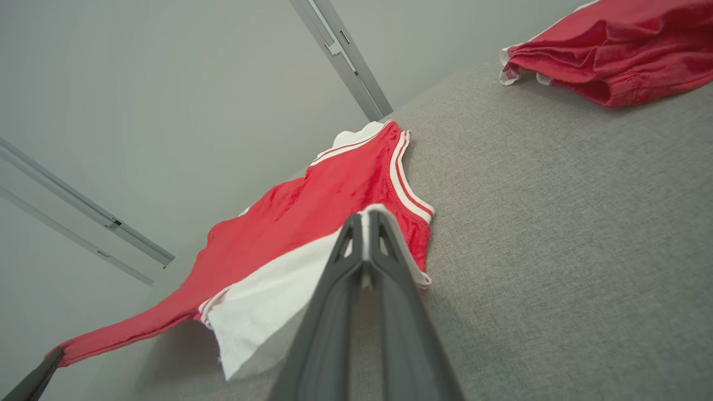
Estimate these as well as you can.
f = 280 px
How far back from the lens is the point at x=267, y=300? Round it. 13 cm.
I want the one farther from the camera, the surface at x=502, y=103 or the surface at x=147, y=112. The surface at x=147, y=112.
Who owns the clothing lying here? Can't tell from the photo.
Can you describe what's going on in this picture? A red and white garment lies on a gray surface with one end pulled up by a dark tip at the lower left, while another piece of red and white fabric sits at the upper right and dark gripper fingers show in the foreground.
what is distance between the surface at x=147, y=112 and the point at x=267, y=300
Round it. 89 cm.
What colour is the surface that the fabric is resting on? The surface is gray.
